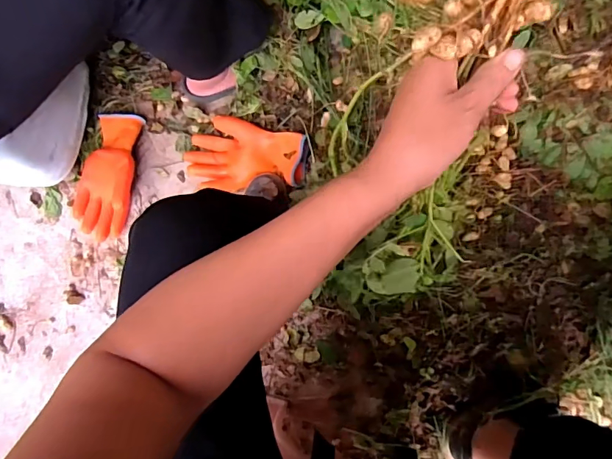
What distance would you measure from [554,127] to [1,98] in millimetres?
815

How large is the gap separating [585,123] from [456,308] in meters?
0.360

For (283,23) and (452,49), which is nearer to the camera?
(452,49)

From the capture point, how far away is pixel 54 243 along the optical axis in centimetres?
90.2

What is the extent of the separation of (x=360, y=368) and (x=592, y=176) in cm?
50.6

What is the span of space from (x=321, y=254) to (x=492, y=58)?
7.09 inches

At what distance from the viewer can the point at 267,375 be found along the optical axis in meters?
0.827

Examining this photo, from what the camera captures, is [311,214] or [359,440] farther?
[359,440]

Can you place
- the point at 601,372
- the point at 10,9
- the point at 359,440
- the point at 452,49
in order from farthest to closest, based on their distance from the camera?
the point at 359,440 → the point at 601,372 → the point at 10,9 → the point at 452,49

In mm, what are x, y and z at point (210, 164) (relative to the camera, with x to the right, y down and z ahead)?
(-183, -124, 849)

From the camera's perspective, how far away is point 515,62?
0.307 meters

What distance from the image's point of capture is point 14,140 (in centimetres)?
71.3

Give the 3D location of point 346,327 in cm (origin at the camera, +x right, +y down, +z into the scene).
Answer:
(7.3, 17.5, 79.3)

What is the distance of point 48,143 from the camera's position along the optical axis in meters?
0.777

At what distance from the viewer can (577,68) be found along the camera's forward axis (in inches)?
27.83

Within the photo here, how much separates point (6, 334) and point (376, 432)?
2.485ft

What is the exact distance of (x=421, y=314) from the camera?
749mm

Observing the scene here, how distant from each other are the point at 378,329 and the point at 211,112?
1.715ft

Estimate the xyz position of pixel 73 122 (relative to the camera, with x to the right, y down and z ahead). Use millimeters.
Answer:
(-423, -195, 807)

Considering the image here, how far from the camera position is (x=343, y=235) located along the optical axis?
0.991ft

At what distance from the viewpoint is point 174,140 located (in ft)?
2.903

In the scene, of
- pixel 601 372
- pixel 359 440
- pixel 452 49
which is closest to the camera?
pixel 452 49
